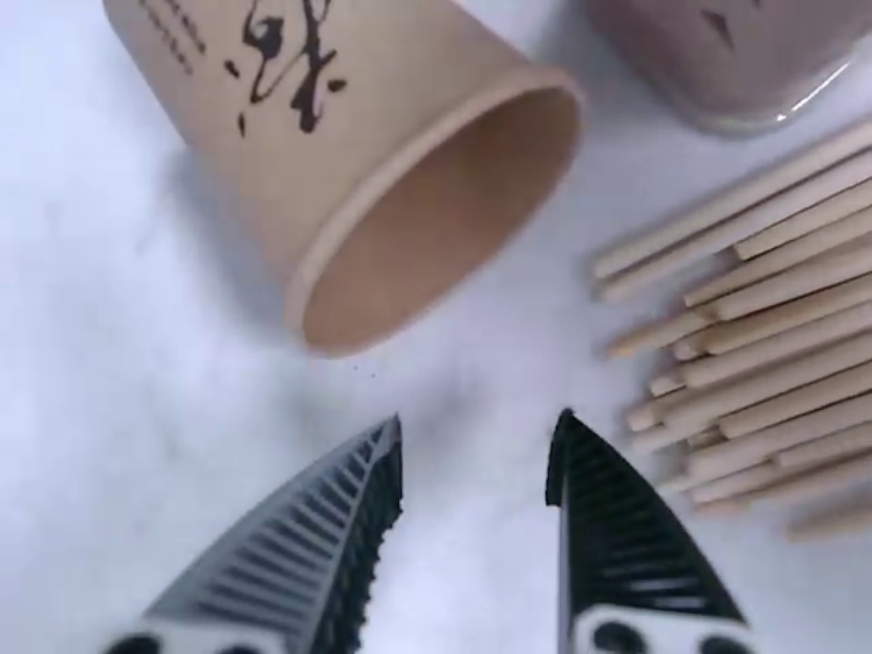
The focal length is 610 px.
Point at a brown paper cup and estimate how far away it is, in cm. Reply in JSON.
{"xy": [395, 177], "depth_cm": 8.8}
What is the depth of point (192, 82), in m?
0.109
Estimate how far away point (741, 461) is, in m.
0.144
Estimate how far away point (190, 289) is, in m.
0.177
